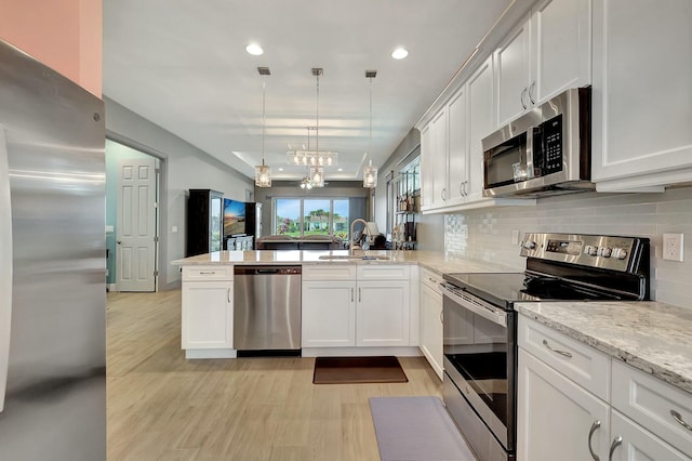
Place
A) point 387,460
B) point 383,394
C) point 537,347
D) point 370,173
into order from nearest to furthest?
point 537,347 < point 387,460 < point 383,394 < point 370,173

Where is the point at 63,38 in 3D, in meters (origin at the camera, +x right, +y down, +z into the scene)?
(-1.25, -0.85, 1.46)

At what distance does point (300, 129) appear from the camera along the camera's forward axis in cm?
546

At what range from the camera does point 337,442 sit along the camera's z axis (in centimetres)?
187

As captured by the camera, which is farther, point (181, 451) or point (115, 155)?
point (115, 155)

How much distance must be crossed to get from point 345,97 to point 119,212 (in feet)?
14.8

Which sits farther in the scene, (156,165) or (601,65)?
(156,165)

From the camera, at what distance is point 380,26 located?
2559 millimetres

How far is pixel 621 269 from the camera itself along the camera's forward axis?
143cm

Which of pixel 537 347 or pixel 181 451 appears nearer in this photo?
pixel 537 347

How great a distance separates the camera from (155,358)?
117 inches

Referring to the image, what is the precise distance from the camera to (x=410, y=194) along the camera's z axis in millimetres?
5324

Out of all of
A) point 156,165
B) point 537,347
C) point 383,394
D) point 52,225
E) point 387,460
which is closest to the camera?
point 52,225

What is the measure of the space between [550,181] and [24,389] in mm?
1953

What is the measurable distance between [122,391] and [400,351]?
2.22 m

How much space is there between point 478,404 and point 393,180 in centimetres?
579

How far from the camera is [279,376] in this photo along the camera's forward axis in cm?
266

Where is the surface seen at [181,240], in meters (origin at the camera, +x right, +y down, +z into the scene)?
(-3.13, 0.19, 6.28)

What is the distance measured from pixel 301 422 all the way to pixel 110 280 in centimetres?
548

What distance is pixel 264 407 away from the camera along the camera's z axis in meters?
2.21

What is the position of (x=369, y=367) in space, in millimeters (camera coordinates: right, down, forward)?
(199, 1170, 2832)

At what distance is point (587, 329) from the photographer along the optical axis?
1.03 metres

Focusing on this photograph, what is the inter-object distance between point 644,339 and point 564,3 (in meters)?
1.47
